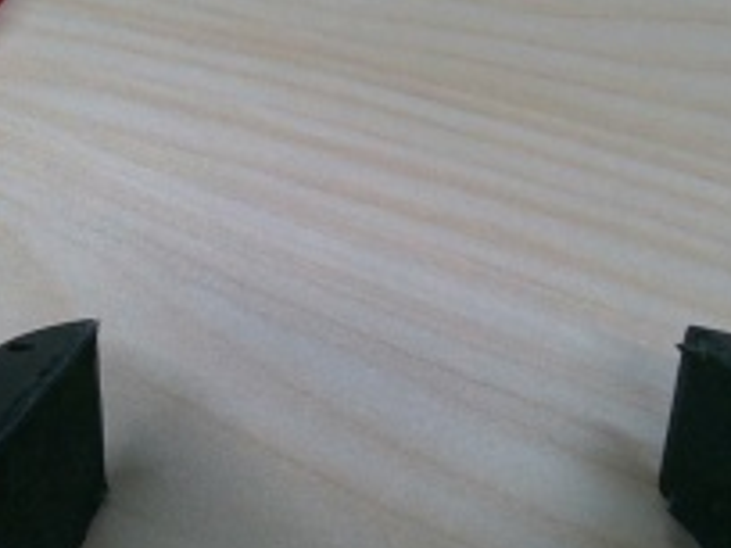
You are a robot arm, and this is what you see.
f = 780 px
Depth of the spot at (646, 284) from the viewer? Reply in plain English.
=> Roughly 12.2 centimeters from the viewpoint.
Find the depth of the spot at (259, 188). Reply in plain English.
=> Estimated at 12.7 centimeters.
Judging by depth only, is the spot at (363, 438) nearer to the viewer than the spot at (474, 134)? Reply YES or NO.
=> YES
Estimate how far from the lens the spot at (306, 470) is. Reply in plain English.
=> The depth is 10.3 centimeters.
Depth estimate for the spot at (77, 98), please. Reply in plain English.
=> 13.6 centimeters from the camera.
